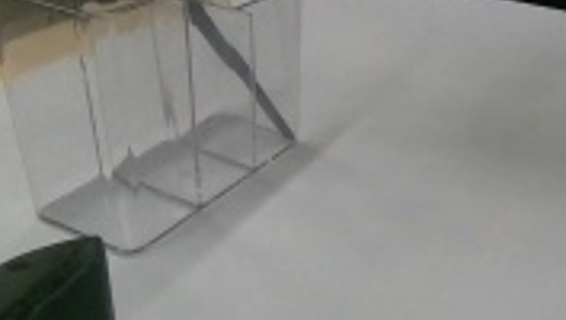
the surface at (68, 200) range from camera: 30 cm
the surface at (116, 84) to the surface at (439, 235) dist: 15 cm
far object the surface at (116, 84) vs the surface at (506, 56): the surface at (506, 56)
